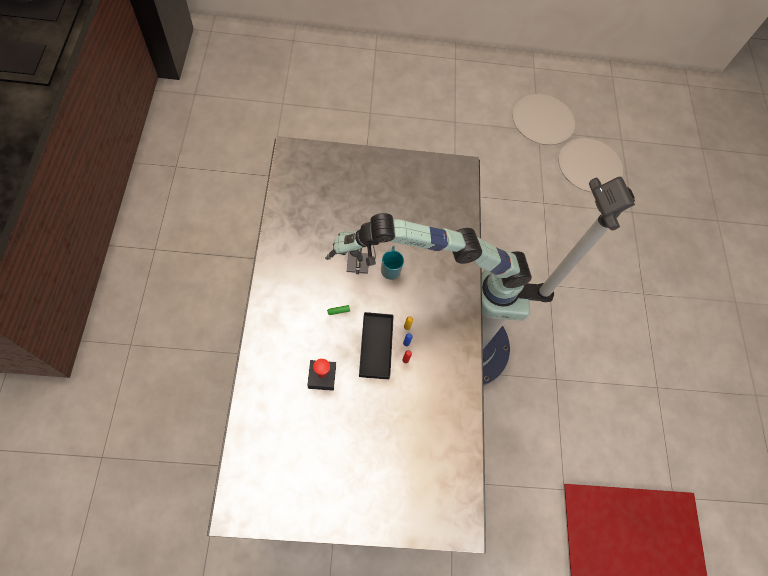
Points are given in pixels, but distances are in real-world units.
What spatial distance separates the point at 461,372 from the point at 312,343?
59.8 centimetres

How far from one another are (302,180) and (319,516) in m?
1.402

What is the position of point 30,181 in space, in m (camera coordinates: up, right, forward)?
(0.441, -1.465, 2.352)

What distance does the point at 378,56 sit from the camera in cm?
403.0

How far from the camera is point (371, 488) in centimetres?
203.0

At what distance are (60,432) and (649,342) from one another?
3.211 m

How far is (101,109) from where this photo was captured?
300.9 centimetres

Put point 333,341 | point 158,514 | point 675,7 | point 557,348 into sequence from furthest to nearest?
point 675,7 → point 557,348 → point 158,514 → point 333,341

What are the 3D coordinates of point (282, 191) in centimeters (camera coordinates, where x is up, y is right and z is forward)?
(42.6, -44.8, 250.6)

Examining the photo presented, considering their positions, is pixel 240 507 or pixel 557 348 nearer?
pixel 240 507

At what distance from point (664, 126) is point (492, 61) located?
1297 mm

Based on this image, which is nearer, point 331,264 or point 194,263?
point 331,264

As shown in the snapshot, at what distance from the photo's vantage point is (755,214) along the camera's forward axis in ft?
12.306

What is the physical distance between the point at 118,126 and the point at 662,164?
136.30 inches

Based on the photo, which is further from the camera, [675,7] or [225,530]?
[675,7]

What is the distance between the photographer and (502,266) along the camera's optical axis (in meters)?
2.149

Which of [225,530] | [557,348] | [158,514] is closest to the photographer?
[225,530]

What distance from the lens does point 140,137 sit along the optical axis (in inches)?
140.36

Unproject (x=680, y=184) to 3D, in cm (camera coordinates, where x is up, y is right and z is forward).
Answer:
(69.3, 198.4, 379.8)

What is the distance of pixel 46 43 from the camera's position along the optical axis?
258.0cm

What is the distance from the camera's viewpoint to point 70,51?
8.513 feet

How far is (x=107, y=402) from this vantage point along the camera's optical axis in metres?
2.893

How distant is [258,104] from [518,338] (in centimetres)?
225.6
